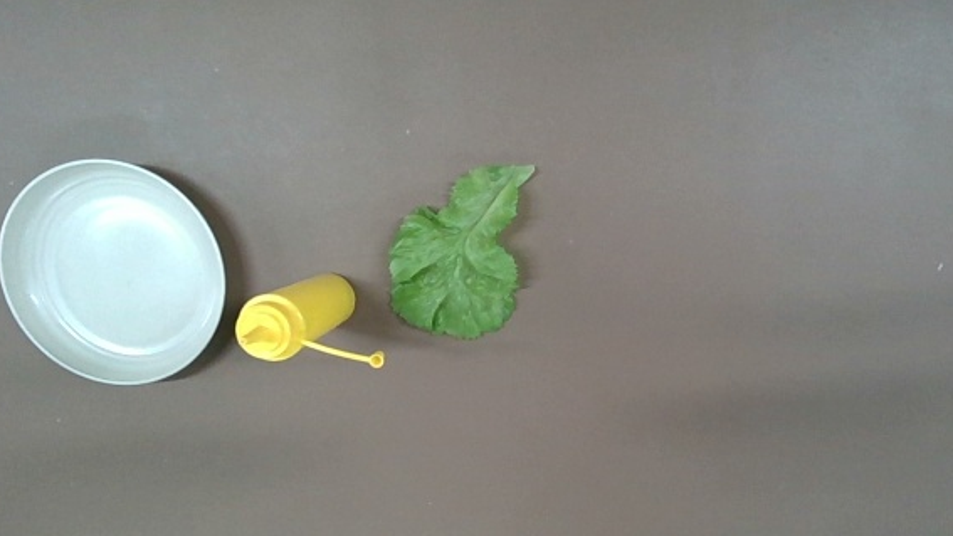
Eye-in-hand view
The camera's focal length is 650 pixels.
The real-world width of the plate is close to 195 millimetres.
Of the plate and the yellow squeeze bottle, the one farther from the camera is the plate.
